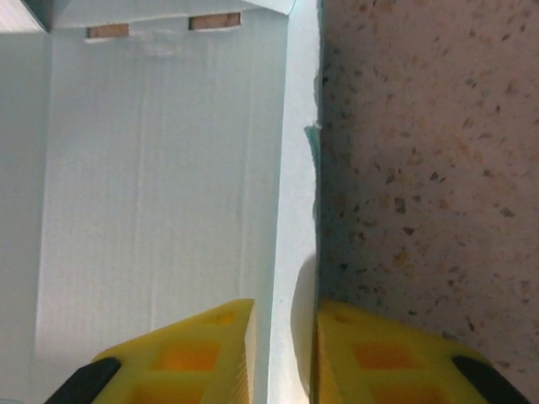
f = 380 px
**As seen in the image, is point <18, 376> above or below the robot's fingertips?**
below

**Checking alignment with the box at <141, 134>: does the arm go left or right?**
left

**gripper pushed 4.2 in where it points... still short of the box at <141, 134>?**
no

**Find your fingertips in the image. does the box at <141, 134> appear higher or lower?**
higher

